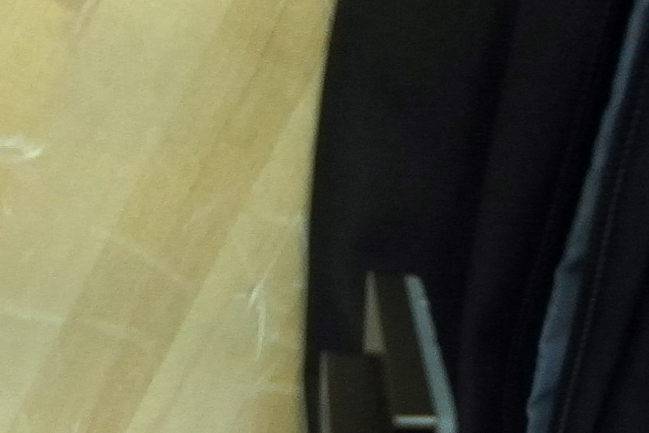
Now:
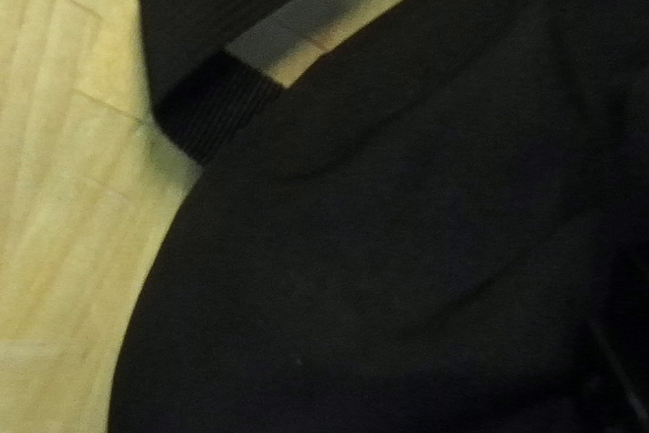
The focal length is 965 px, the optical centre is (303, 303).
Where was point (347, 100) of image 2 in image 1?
out of view
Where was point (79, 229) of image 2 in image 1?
out of view
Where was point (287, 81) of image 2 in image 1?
out of view
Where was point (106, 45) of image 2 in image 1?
out of view
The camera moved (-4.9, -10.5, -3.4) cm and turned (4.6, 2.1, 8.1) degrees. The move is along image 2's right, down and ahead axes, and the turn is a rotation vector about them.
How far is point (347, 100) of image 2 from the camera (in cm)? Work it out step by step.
In image 1: out of view, so can't triangulate
Depth ≈ 20.9 cm
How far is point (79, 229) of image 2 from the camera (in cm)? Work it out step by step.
In image 1: out of view, so can't triangulate
Depth ≈ 22.0 cm
